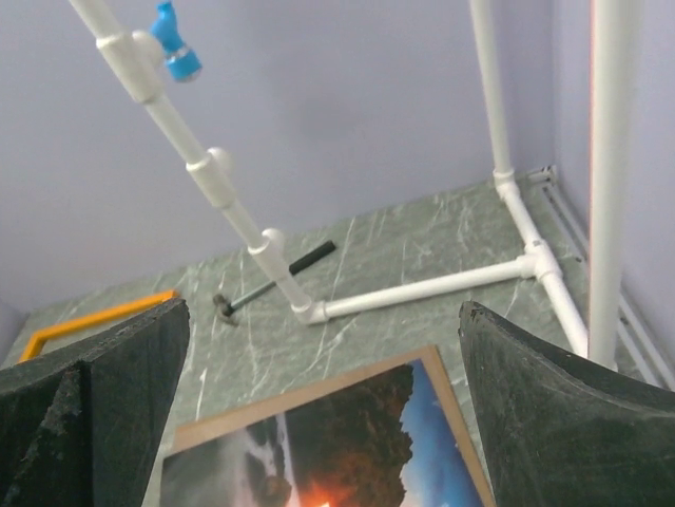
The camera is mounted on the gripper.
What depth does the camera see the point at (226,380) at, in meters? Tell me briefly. The camera sees the point at (226,380) at a depth of 0.723 meters.
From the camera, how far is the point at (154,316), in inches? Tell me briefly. The distance between the lens and the point at (154,316) is 4.9 inches.
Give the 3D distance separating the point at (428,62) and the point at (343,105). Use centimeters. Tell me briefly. The real-world distance between the point at (428,62) and the point at (343,105) is approximately 14.6 centimeters.
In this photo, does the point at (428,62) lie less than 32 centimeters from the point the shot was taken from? no
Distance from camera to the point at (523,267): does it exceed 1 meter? no
